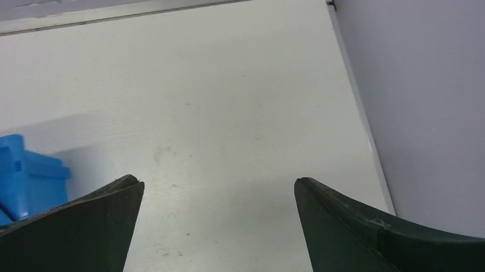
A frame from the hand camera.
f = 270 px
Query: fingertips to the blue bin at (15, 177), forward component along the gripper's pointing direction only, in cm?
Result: 7.3 centimetres
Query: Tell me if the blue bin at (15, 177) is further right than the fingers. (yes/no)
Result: no
